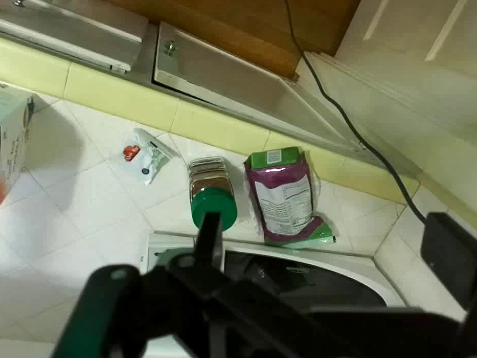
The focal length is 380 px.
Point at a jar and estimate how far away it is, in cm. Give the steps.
Pixel: (212, 192)
Opposite edges: (189, 197), (233, 191)
Span in the image = √((233 - 189)² + (197 - 191)²) = 44 px
Physical span ≈ 6.5 cm
Distance = focal length × physical span / span in the image = 380 × 6.5 / 44 = 56.1 cm
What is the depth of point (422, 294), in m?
0.66
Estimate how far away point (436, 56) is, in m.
0.96
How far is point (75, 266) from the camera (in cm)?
68.2
